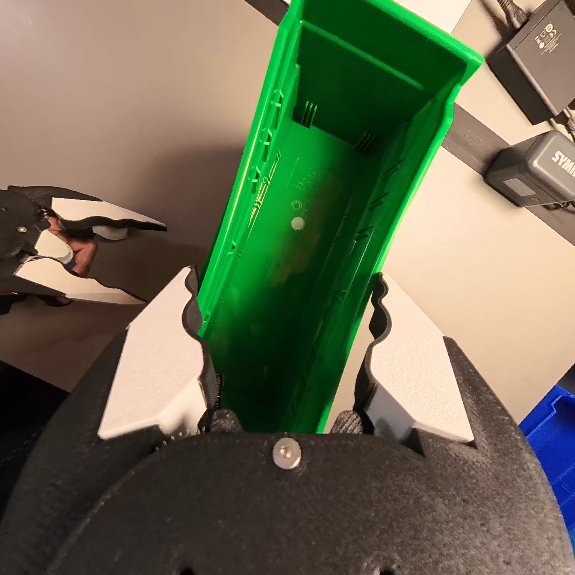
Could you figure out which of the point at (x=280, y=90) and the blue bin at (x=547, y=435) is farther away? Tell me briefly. The farther one is the blue bin at (x=547, y=435).
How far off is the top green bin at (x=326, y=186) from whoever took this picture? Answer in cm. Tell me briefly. The camera is 22.4 centimetres from the top green bin at (x=326, y=186).
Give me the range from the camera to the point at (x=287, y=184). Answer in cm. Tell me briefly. Around 22.1 centimetres.
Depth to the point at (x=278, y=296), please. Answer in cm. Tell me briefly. About 22.9 centimetres from the camera.
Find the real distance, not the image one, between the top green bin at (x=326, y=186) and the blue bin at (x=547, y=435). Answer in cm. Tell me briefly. Somewhere around 70.3 centimetres.
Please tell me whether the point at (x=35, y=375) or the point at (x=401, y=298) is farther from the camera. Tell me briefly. the point at (x=35, y=375)
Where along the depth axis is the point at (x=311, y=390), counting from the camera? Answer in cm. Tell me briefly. Looks like 16.5 centimetres.
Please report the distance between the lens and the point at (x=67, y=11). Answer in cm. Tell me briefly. It's about 26.7 centimetres away.
